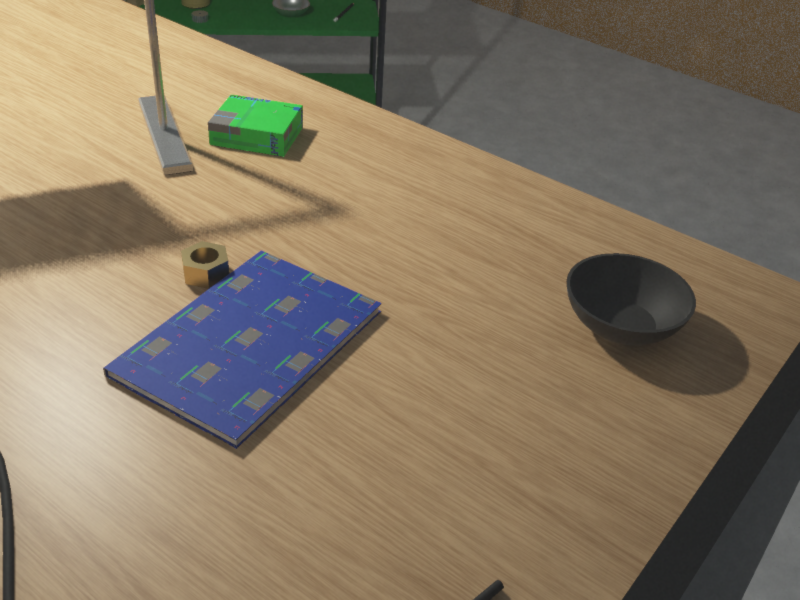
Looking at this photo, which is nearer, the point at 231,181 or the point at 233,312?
the point at 233,312

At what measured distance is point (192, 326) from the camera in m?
0.753

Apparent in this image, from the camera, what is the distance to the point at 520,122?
292.9 cm

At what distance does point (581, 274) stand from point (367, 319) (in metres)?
0.191

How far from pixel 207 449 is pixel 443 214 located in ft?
1.205

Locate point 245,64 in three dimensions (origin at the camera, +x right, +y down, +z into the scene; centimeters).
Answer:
(-19.3, -29.5, 116.3)

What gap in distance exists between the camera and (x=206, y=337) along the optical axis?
743 mm

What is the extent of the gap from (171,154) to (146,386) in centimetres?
34.2

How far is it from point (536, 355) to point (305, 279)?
0.688 feet

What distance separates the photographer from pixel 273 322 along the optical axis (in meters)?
0.762

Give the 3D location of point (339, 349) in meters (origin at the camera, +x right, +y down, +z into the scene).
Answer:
(-0.049, 0.040, 0.754)

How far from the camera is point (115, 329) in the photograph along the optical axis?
0.760 m

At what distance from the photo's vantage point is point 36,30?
1.209m

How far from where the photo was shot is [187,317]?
761 millimetres

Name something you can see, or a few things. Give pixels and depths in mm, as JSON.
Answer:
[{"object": "bowl", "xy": [629, 298], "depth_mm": 820}, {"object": "book", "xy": [244, 346], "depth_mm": 737}]

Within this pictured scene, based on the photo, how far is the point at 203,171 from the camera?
3.146ft

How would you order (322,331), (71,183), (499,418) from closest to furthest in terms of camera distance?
(499,418)
(322,331)
(71,183)
